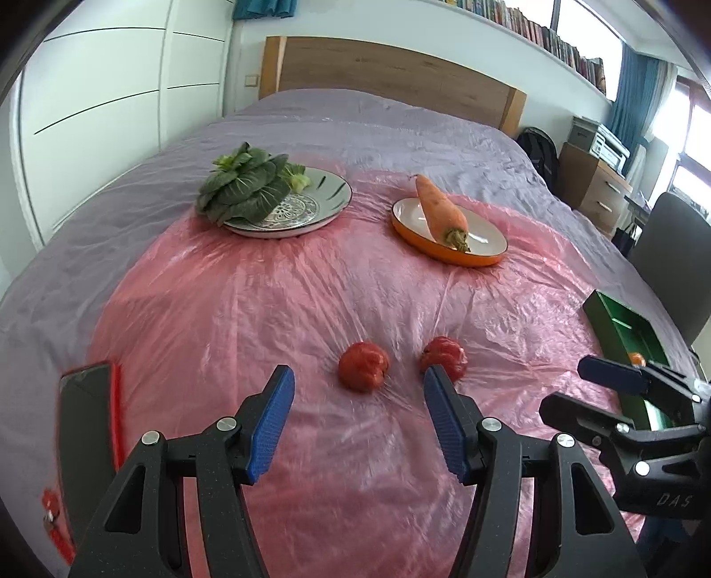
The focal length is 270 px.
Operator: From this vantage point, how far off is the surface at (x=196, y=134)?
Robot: Approximately 585 millimeters.
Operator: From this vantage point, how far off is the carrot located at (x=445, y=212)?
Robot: Approximately 312 millimeters.
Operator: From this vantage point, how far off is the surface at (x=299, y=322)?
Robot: Approximately 196 millimeters.
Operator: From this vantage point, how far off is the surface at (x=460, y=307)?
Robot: Approximately 242 millimeters.
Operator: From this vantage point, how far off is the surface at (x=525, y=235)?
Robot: Approximately 386 millimeters.
